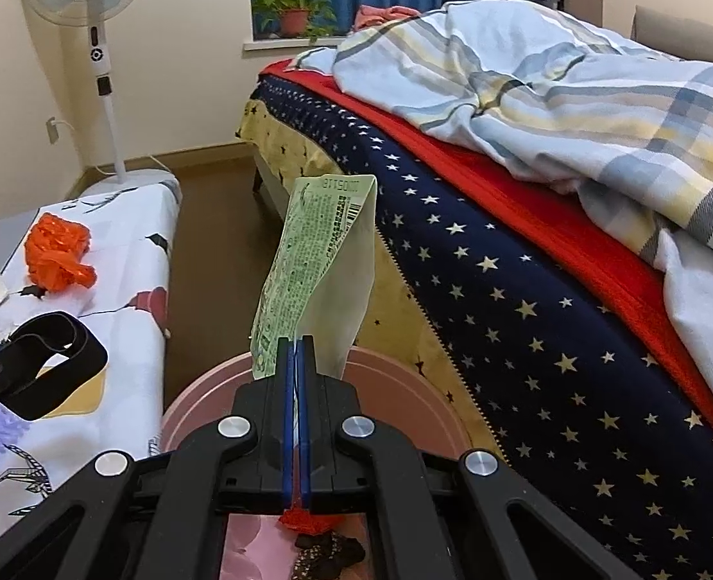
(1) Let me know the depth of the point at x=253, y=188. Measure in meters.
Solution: Approx. 1.28 meters.
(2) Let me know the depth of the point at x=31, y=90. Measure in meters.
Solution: Approx. 0.78 meters.
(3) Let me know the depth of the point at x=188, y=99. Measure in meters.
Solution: Approx. 1.33 meters.
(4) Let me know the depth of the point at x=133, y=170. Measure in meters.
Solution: Approx. 1.38 meters.
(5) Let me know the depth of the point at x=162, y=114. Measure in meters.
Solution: Approx. 1.31 meters.
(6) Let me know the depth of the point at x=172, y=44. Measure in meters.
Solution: Approx. 1.17 meters.
